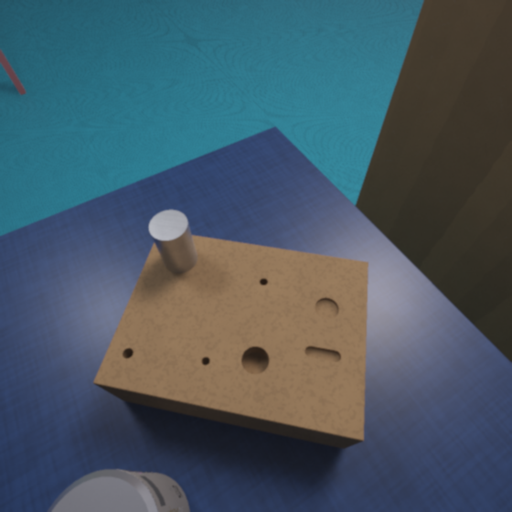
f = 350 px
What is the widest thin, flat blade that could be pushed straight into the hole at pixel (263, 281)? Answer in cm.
0.8 cm.
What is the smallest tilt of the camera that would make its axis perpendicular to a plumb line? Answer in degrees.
57°.
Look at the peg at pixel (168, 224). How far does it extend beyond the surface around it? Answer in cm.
5.5 cm.
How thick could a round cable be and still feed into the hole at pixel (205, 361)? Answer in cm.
0.7 cm.
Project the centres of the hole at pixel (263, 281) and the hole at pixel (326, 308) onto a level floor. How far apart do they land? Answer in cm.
6.4 cm.
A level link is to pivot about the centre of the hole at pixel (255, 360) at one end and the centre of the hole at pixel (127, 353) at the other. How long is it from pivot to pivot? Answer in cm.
10.9 cm.
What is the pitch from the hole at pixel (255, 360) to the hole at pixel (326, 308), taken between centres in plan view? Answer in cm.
8.0 cm.
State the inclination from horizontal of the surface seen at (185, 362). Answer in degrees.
0°.
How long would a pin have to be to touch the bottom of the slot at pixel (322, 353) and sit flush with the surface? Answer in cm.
0.6 cm.
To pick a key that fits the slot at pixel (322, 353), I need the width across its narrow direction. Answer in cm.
1.0 cm.
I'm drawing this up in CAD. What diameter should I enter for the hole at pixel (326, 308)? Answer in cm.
2.1 cm.
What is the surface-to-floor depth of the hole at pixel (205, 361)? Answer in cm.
0.9 cm.
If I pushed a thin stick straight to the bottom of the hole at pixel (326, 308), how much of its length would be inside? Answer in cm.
0.5 cm.
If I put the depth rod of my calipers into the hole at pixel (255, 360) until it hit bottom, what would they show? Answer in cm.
1.6 cm.
